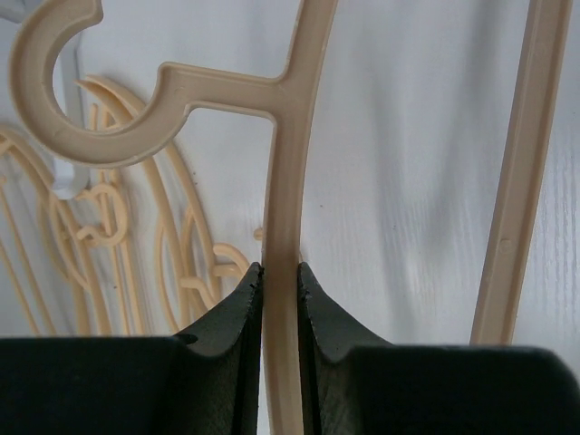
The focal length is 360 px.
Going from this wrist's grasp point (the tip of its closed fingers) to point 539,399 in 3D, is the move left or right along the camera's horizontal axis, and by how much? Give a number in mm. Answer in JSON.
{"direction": "right", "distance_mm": 26}

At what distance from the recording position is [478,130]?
0.228 meters

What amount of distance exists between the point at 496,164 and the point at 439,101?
5.5 centimetres

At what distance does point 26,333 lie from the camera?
49.4 cm

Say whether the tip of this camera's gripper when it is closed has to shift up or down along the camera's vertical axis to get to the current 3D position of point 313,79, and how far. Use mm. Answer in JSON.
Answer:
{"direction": "up", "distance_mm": 73}

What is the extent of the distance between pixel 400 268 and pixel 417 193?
0.056 meters

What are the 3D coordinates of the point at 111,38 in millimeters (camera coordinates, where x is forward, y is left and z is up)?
(357, 182, 185)

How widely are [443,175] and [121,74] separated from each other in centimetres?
32.0

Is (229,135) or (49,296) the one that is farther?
(49,296)

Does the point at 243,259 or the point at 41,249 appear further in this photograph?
the point at 41,249

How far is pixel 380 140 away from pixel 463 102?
2.28 inches

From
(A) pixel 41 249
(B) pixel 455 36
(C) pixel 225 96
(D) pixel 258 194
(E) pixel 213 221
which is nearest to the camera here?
(C) pixel 225 96

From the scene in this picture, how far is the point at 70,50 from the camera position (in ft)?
1.229

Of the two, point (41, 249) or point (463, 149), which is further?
point (41, 249)

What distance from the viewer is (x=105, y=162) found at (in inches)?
5.49

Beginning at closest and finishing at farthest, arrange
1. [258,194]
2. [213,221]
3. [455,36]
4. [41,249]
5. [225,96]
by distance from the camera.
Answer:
[225,96] < [455,36] < [258,194] < [213,221] < [41,249]

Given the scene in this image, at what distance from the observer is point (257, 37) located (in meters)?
0.287

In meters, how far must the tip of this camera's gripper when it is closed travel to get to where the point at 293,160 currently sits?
0.045

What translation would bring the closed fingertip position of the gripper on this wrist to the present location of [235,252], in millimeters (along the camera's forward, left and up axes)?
(171, 46, -9)

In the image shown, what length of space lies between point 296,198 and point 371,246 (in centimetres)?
14.3

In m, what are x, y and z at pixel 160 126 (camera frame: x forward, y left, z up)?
(0.137, 0.050, 0.036)

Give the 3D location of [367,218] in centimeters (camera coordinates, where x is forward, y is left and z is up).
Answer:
(26.6, -5.8, 0.1)

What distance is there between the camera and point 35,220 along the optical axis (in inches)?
17.69

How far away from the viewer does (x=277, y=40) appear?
11.00 inches

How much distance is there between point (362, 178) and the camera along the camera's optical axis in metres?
0.264

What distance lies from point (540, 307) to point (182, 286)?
0.294 m

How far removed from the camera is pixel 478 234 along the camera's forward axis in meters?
0.235
